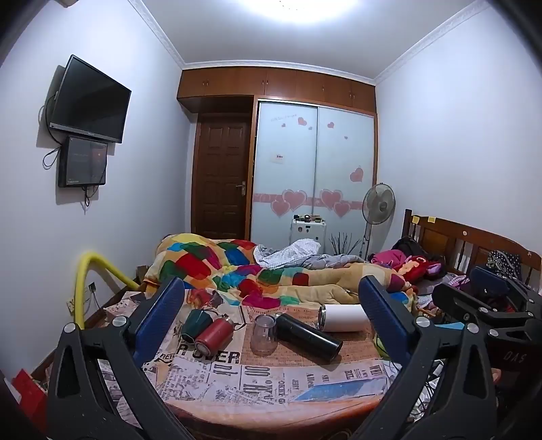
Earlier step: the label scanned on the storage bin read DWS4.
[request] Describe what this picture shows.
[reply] A gripper's black jaws frame a bedroom where several cylindrical containers lie on a newspaper-print surface, with a colorful blanket and a wardrobe behind them.
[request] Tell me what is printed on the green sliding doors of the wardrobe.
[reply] The doors are white, with pink hearts.
[request] Which is the closer of the two, the point @ [308, 334] or the newsprint cloth @ [236, 376]?
[reply] newsprint cloth
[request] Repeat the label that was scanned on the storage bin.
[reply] DWS4
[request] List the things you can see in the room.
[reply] Cylindrical containers, a newspaper-print cloth, a colorful blanket, a wardrobe, a brown door, a fan, wall-mounted screens and a yellow tube.
